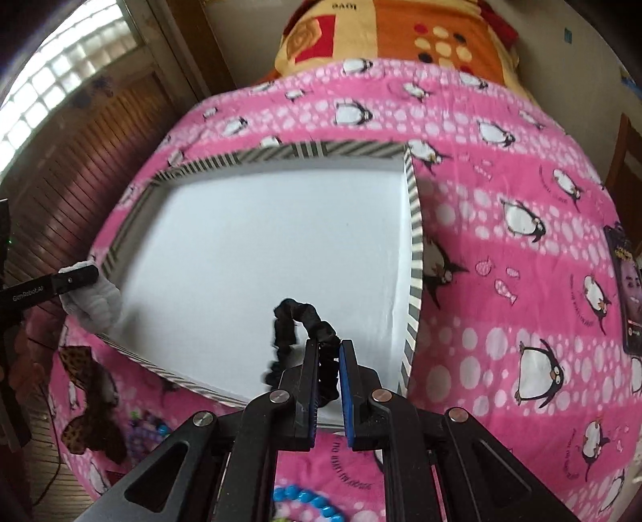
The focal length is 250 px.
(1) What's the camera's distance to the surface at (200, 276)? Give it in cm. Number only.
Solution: 20.9
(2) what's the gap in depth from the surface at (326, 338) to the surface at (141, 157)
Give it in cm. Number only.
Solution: 32.5
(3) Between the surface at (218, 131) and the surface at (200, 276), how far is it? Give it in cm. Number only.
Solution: 29.2
